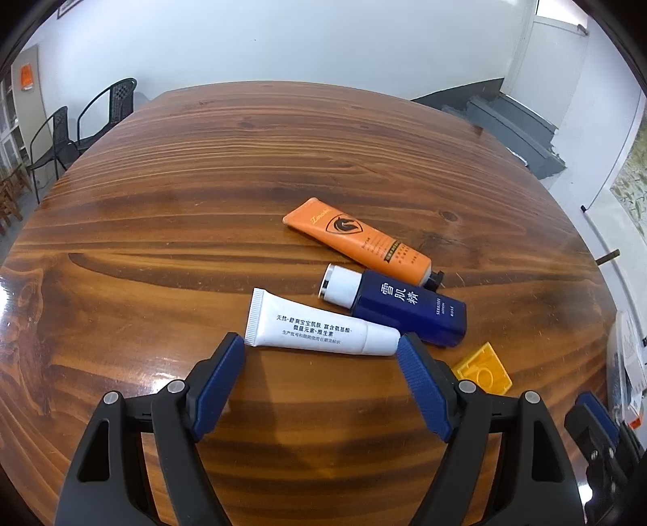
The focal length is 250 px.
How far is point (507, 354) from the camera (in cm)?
13.5
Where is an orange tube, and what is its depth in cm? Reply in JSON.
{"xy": [360, 240], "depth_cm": 15.3}
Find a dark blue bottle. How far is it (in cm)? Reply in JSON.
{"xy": [404, 308], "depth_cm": 12.5}
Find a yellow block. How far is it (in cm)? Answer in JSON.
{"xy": [483, 369], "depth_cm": 10.6}
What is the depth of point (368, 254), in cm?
15.0
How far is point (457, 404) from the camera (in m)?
0.064
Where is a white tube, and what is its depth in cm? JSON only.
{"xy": [320, 331], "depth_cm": 11.8}
